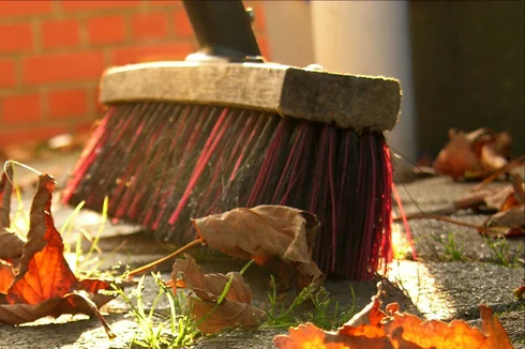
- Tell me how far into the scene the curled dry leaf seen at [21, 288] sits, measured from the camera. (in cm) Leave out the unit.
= 100.5
